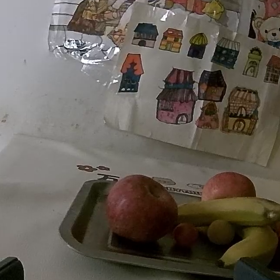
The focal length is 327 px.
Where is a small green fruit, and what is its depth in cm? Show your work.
Position in the image: (221, 231)
Edge pixels: (206, 232), (235, 232)
Size in the image = 235 - 206 = 29 px
Real size ≈ 3.1 cm
Depth = focal length × real size / size in the image = 327 × 3.1 / 29 = 35.0 cm
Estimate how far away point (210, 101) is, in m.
0.634
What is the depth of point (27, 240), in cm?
28.7
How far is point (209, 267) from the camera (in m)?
0.261
